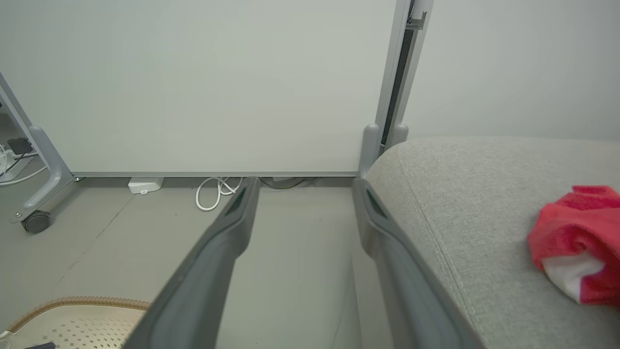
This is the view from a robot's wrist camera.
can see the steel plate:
no
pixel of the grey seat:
(x=474, y=194)
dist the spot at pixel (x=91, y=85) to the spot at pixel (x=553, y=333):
34 inches
